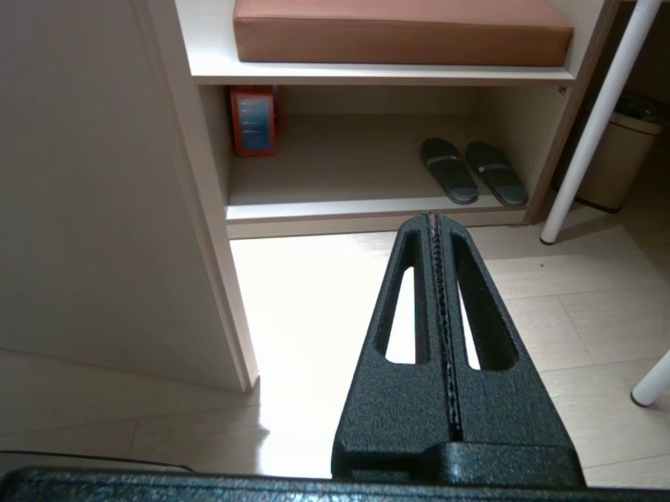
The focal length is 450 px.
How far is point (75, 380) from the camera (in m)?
0.845
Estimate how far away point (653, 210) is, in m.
1.346
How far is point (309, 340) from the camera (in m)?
0.951
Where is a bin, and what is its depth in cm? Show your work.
Pixel: (638, 119)
Opposite edges: (596, 208), (648, 98)
Size in the image = √((648 - 596)² + (208 - 98)²) = 122 px
Actual size ≈ 32.4 cm
Depth = focal length · actual size / size in the image = 450 · 32.4 / 122 = 119.5 cm
